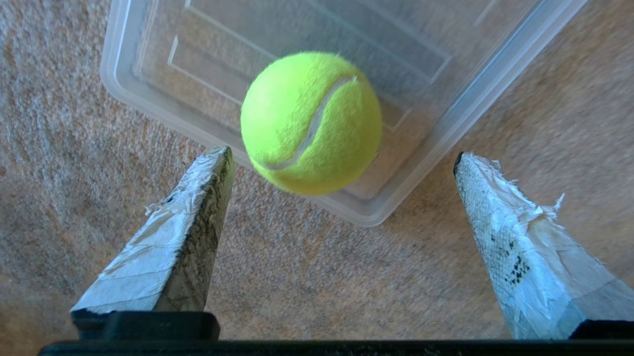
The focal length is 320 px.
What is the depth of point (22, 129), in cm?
21.2
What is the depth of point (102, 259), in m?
0.271
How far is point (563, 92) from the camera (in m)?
0.161
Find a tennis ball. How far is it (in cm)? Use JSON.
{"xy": [311, 110], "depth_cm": 11.9}
